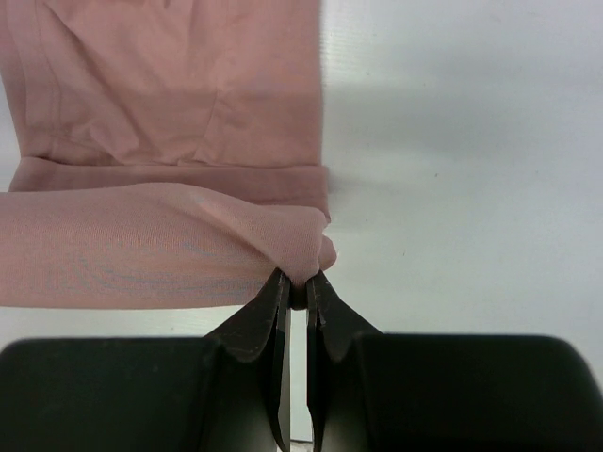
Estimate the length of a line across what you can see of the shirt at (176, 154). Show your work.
True size: about 23.4 cm
Opposite edges: (21, 154), (320, 154)
Apparent size = 320 - 21 = 299 px
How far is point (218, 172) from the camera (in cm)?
28.3
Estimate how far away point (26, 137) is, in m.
0.282
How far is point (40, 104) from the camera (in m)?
0.273
